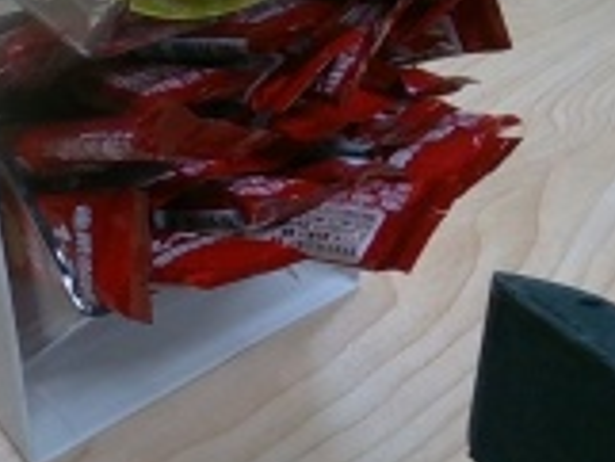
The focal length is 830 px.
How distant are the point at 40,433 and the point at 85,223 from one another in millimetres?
90

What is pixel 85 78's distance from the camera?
168mm

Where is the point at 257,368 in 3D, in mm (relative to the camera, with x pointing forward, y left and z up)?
(270, 16, -44)

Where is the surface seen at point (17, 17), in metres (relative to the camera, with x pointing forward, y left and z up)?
(0.155, 0.056, 0.042)

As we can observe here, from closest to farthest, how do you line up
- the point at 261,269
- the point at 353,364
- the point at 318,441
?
the point at 261,269 < the point at 318,441 < the point at 353,364

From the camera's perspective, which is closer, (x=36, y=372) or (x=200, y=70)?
(x=200, y=70)

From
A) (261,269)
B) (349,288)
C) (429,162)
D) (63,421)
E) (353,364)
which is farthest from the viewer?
(349,288)

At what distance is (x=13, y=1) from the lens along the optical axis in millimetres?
153

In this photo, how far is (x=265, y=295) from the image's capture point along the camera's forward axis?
0.291 m

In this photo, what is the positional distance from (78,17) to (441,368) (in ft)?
0.624

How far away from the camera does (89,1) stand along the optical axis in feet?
0.455

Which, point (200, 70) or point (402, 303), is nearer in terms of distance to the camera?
point (200, 70)

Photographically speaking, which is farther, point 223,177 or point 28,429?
point 28,429

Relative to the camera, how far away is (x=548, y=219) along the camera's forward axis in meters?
0.366

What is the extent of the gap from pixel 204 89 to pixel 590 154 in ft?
0.934

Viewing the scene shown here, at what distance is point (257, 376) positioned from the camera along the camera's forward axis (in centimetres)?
26.7

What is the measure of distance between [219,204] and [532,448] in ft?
0.329

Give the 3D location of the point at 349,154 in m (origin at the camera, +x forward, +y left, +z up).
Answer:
(0.204, -0.009, 0.018)

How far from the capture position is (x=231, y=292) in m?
0.288

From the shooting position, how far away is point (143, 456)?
0.769ft

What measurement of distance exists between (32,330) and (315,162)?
0.264 ft

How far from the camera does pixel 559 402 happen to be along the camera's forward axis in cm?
9.0

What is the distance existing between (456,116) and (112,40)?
120 mm
